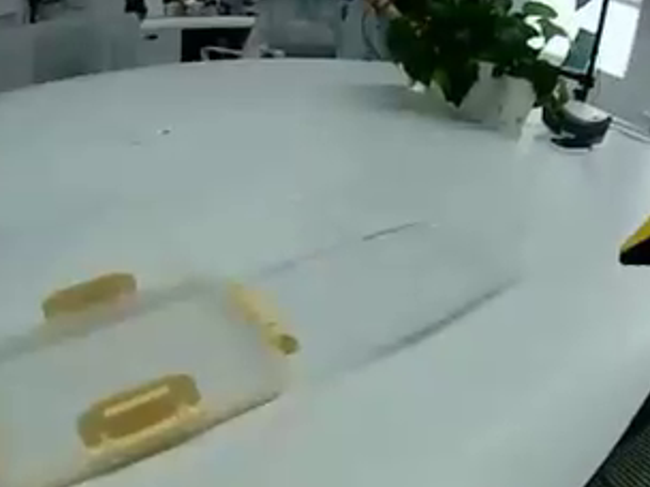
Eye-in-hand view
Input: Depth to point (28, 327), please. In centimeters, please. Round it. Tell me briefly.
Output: The image puts point (28, 327) at a depth of 24cm.
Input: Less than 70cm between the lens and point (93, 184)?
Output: Yes.
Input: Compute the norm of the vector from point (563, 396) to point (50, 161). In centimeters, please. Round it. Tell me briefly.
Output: Between point (563, 396) and point (50, 161), the distance is 58cm.
